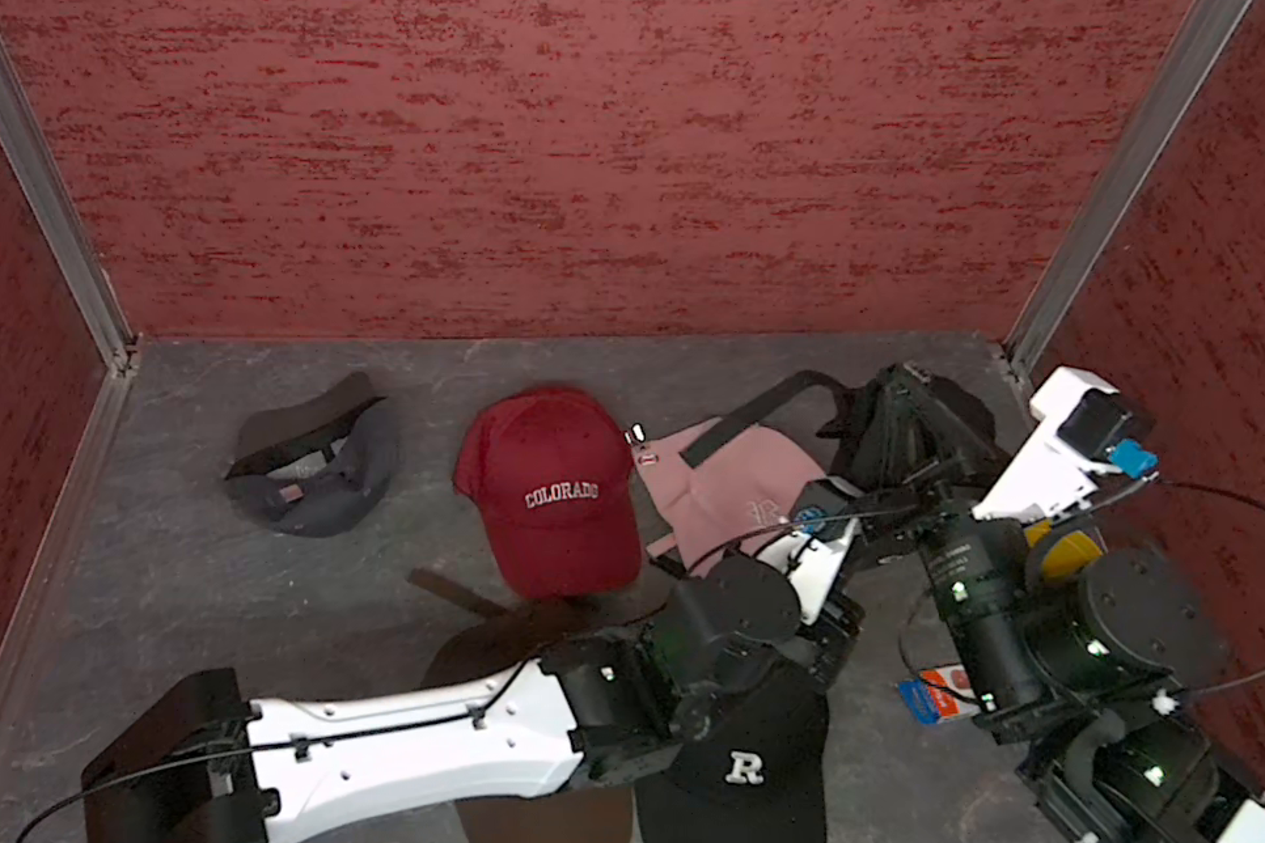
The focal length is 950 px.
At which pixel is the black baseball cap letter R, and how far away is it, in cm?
(743, 813), 84.8 cm
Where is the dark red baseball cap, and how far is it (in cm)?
(553, 481), 99.6 cm
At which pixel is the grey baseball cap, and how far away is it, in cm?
(311, 465), 108.7 cm
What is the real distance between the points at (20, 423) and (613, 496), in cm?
66.1
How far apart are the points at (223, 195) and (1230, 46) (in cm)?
105.1
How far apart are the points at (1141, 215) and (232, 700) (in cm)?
107.0
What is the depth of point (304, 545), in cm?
102.6
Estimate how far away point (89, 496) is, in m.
1.104
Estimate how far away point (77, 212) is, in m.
1.112
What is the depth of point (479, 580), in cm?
102.4
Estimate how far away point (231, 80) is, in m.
0.979
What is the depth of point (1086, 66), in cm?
97.1
